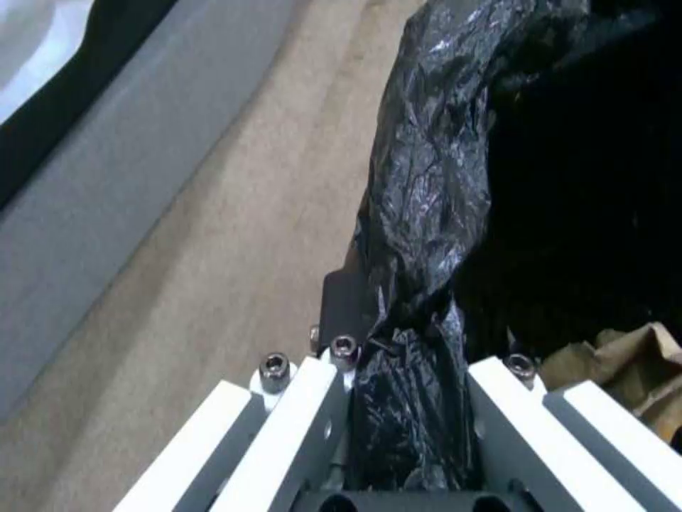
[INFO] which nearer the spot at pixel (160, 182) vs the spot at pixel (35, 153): the spot at pixel (35, 153)
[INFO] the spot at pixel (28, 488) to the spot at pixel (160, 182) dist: 30.6 centimeters
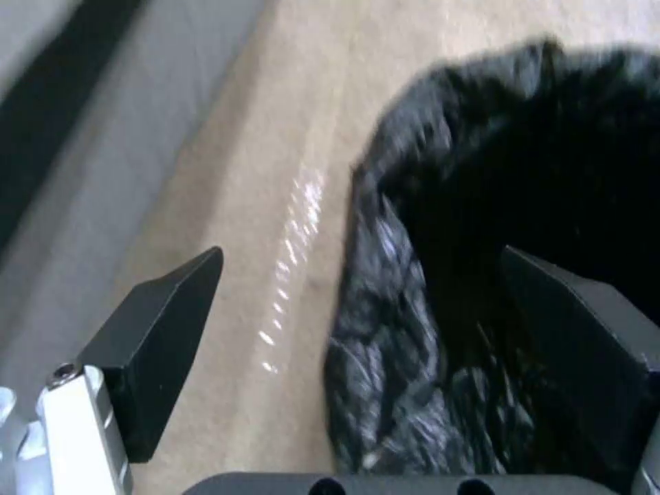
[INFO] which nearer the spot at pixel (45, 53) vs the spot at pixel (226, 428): the spot at pixel (45, 53)
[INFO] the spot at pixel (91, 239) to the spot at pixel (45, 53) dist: 21.7 centimeters
